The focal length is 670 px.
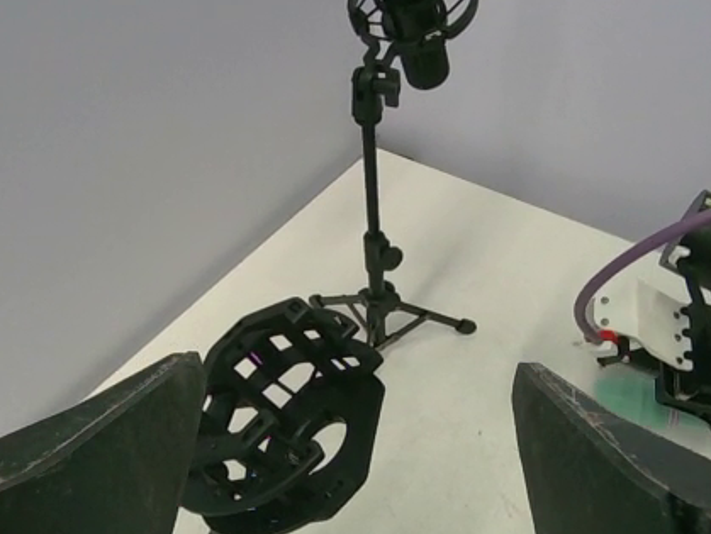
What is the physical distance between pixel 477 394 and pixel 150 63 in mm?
433

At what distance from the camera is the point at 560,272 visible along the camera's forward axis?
2.498 feet

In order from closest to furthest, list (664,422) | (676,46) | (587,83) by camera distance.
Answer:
(664,422) → (676,46) → (587,83)

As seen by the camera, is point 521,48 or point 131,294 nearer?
point 131,294

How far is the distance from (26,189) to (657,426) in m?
0.569

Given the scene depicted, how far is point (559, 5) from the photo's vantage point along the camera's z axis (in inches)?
28.97

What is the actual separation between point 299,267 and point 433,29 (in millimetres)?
361

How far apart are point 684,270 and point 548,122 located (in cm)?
45.0

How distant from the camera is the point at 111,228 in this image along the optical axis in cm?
64.0

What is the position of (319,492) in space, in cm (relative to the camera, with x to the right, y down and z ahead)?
(-1.5, 9.4, 27.4)

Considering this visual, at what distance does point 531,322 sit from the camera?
2.334ft

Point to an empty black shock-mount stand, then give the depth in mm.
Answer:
(282,445), 284 mm

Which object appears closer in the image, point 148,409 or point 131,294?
point 148,409

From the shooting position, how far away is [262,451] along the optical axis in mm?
275

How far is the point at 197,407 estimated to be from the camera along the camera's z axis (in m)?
0.151

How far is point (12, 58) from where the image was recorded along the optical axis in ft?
1.642

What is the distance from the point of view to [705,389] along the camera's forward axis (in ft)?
1.554

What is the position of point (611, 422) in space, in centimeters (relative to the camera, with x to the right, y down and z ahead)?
(4.0, 2.5, 10.2)
